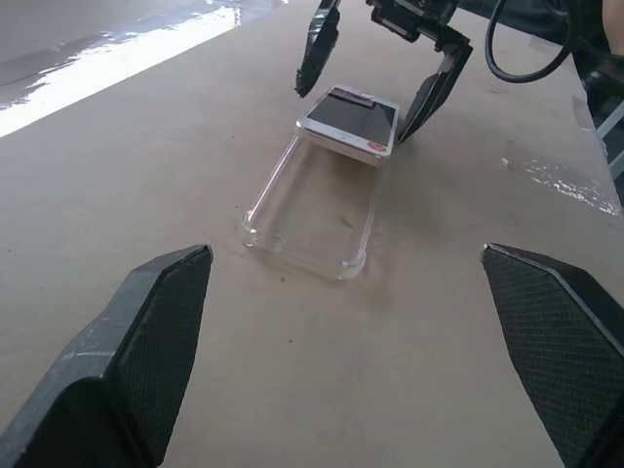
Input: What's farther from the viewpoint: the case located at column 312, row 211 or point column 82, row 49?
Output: point column 82, row 49
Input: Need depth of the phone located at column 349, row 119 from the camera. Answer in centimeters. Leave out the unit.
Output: 23
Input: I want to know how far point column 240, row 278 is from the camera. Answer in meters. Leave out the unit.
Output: 0.16
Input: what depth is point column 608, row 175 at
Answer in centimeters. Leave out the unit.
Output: 31
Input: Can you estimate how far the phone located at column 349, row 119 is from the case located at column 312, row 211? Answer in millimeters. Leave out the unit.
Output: 69
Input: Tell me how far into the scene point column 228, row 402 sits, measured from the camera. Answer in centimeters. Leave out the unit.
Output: 12
